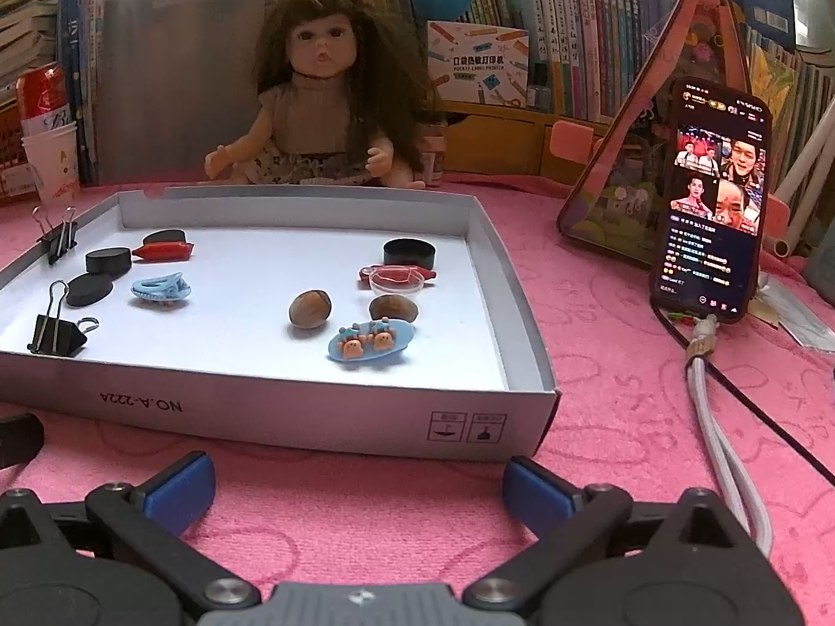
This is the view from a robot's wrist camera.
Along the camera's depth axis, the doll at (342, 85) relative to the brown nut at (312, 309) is farther.
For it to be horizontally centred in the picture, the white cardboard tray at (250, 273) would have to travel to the right.
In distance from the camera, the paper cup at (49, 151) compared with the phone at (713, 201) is farther.
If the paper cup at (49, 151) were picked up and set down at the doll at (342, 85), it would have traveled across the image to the right.
